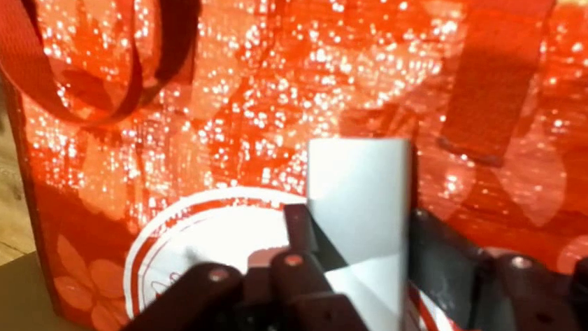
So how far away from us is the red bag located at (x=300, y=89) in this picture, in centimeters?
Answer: 17.6
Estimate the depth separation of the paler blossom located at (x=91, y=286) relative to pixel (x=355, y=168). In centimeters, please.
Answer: 9.1
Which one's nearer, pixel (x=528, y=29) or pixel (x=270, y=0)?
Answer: pixel (x=528, y=29)
